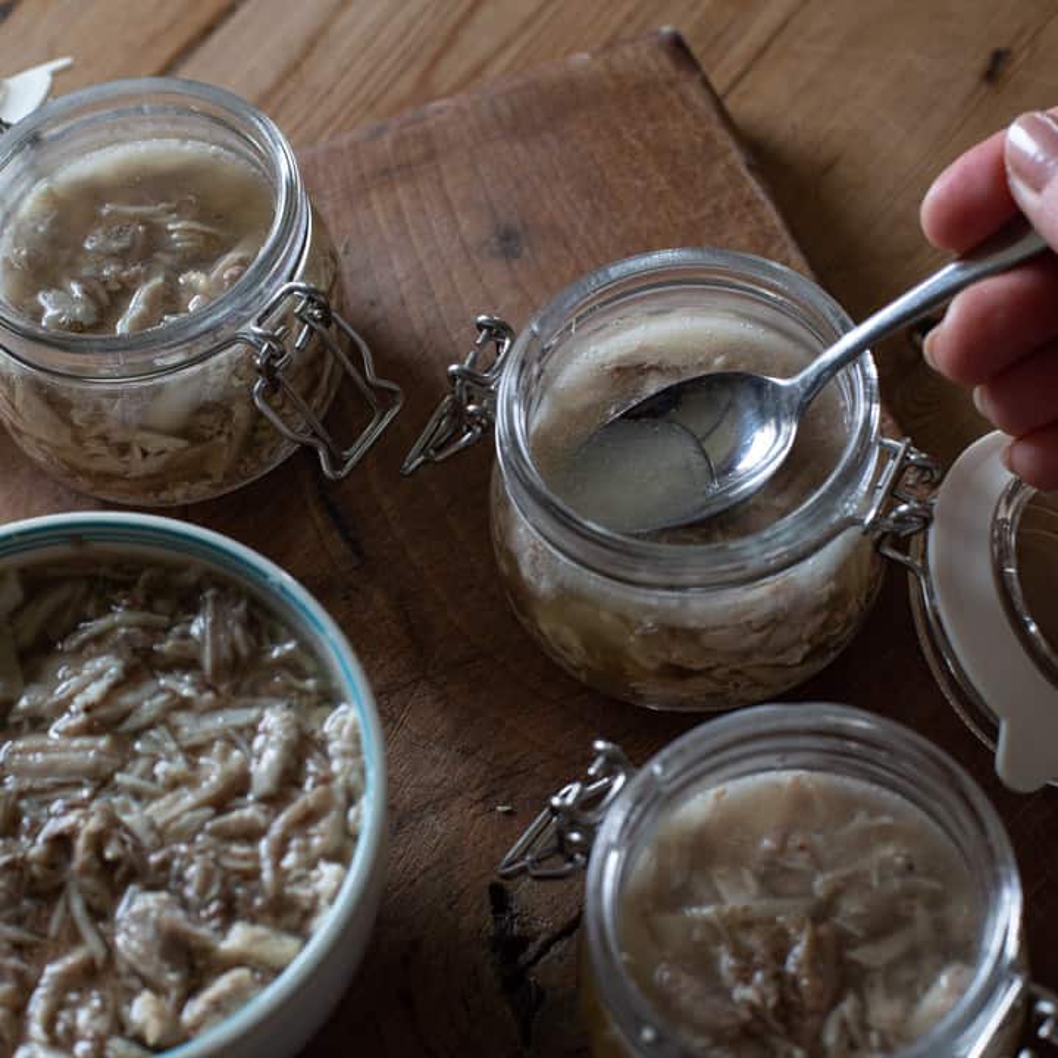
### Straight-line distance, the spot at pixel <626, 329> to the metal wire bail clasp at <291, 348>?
About 7.9cm.

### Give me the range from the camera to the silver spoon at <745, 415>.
About 57.3cm.

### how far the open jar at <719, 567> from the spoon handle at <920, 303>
About 7.1cm.

